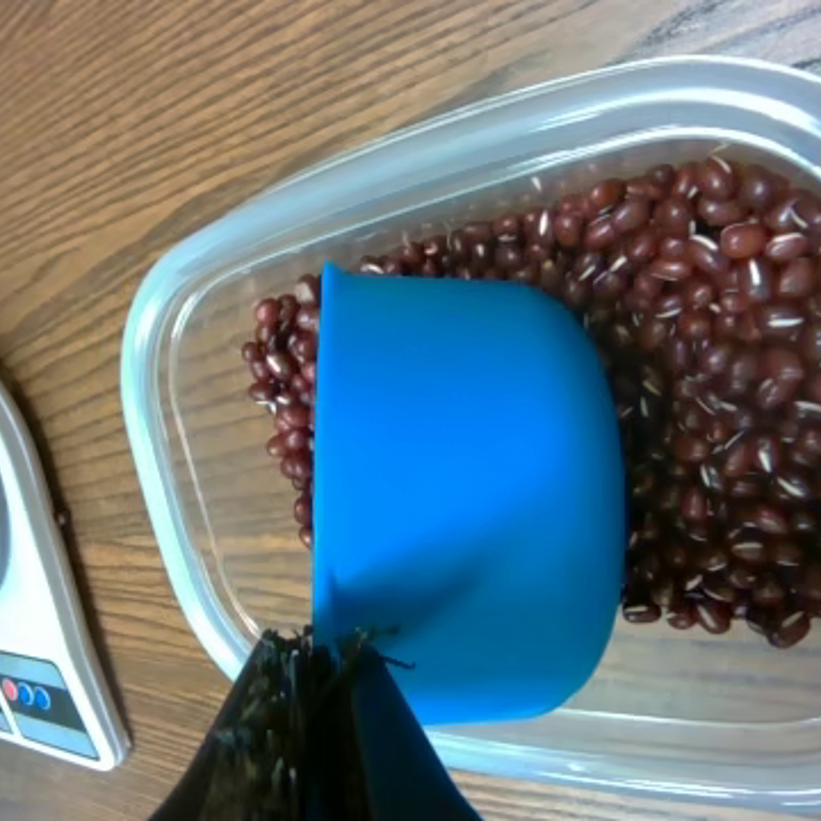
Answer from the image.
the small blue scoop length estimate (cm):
7.3
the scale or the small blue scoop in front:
small blue scoop
